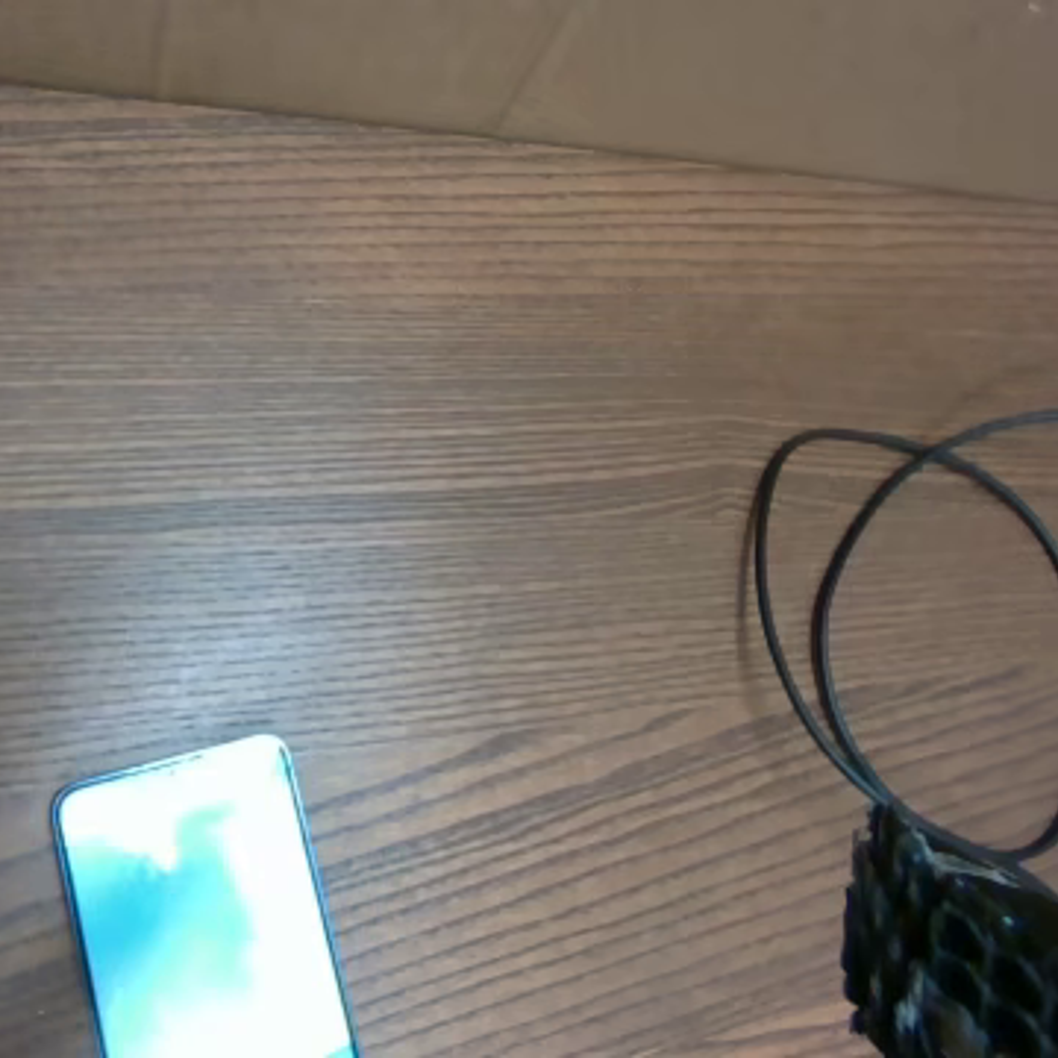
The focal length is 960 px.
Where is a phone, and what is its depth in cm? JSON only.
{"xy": [186, 853], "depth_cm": 30.0}
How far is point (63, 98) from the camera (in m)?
0.36
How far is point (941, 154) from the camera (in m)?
0.48
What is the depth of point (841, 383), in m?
0.46
